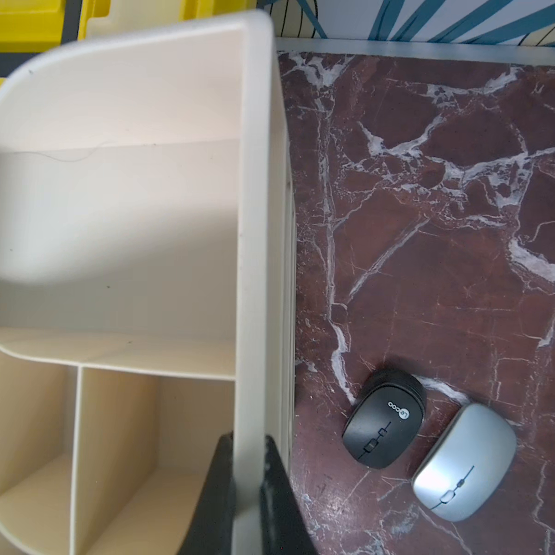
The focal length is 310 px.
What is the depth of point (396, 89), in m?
0.351
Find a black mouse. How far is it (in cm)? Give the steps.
Location: (385, 421)
Edges: (363, 463), (408, 373)
Span in pixels = √((408 − 363)² + (463 − 373)²) = 101 px
Actual span ≈ 9.9 cm
Depth = focal length × actual span / span in pixels = 310 × 9.9 / 101 = 30.4 cm
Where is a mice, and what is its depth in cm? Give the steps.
Location: (465, 465)
Edges: (433, 512), (501, 416)
Span in pixels = √((501 − 433)² + (512 − 416)²) = 118 px
Actual span ≈ 11.1 cm
Depth = focal length × actual span / span in pixels = 310 × 11.1 / 118 = 29.2 cm
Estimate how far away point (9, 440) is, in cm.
14.0
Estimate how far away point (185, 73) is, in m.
0.107
